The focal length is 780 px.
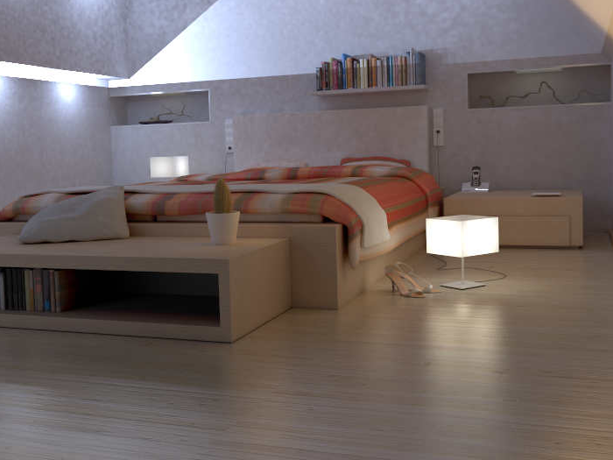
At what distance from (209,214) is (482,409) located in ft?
4.90

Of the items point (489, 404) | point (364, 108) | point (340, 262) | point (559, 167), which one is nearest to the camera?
point (489, 404)

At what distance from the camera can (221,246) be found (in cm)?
314

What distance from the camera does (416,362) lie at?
2.51m

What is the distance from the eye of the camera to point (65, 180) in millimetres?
6432

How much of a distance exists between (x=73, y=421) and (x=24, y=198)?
224cm

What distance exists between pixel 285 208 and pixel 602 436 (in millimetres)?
1870

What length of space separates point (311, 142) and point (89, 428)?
15.1 ft

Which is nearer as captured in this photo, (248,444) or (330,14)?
(248,444)

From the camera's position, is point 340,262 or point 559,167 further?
point 559,167

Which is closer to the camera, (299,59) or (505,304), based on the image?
(505,304)

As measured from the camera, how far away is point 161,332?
9.49 feet

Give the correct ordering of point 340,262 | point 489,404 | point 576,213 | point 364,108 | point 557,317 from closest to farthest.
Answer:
point 489,404 < point 557,317 < point 340,262 < point 576,213 < point 364,108

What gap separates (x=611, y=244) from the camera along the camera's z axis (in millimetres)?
5172

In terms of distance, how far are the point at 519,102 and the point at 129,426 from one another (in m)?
4.96

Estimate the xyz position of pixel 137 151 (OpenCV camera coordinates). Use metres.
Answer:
(-1.54, -0.72, 7.01)

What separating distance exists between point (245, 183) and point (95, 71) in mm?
2630

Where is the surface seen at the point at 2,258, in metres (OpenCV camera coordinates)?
(-1.23, 0.12, 3.10)

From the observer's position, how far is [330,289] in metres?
3.34

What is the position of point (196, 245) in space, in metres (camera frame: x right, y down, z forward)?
(-0.45, 0.06, 3.19)

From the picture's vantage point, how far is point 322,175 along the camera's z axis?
5287mm

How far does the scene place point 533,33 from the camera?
583 cm

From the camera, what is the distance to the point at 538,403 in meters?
2.10
